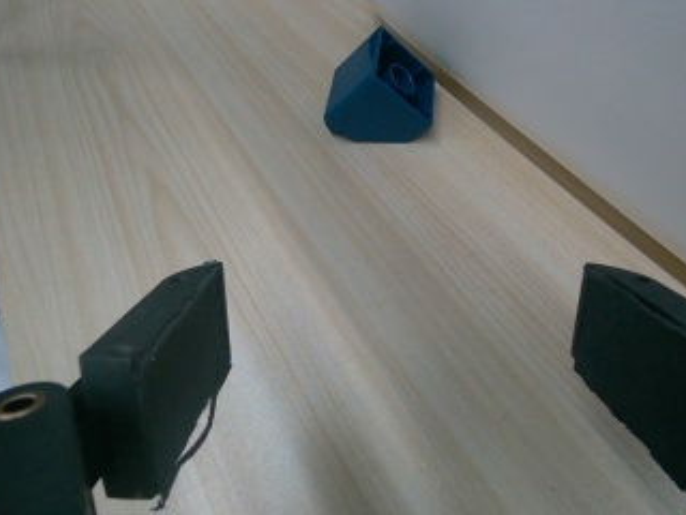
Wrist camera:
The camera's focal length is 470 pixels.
Q1. With the gripper opened to 5.7 centimeters, will the blue sloped brick fit between the fingers?
A1. Yes

Q2. Tell me the distance from the viewpoint to the blue sloped brick. Measure in cm. Number only.
A2. 17.2

